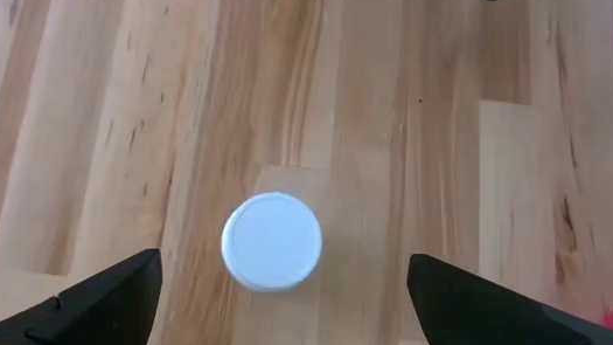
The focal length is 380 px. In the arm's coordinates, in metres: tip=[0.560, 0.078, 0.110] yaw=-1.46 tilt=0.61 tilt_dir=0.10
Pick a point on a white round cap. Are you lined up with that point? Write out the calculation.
White round cap: at (272, 241)
Going straight down, the gripper lands at: (285, 279)
Offset right in the image ≈ -0.005 m
Offset up in the image ≈ 0.014 m
Image right, in the arm's axes = (cos(yaw), sin(yaw)) = (cos(-1.46), sin(-1.46)) = (0.111, -0.994)
Image up, in the arm's axes = (-sin(yaw), cos(yaw)) = (0.994, 0.111)
Move = offset right · image right + offset up · image up = -0.005 · (0.111, -0.994) + 0.014 · (0.994, 0.111) = (0.013, 0.007) m
Goal = tip + move = (0.560, 0.078) + (0.013, 0.007) = (0.573, 0.085) m
Distance to move = √(0.013² + 0.007²) = 0.015 m
Lined up (within 0.02 m)? 0.015 < 0.02, so yes
